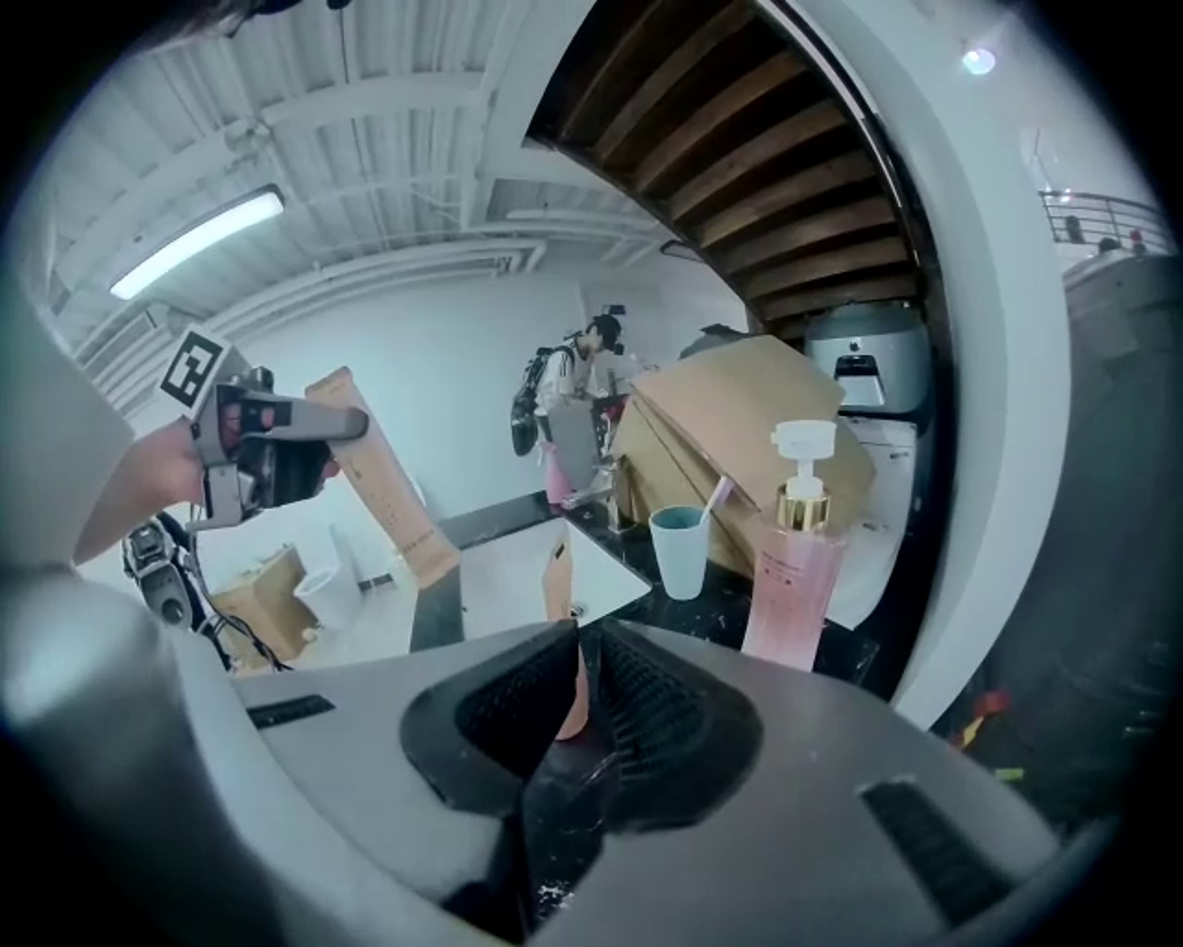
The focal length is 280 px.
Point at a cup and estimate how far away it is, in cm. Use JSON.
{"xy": [681, 552], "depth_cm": 35.3}
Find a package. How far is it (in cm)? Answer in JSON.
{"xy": [389, 500], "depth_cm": 21.1}
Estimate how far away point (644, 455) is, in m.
0.515
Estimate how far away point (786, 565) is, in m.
0.176
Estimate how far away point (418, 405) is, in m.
2.131
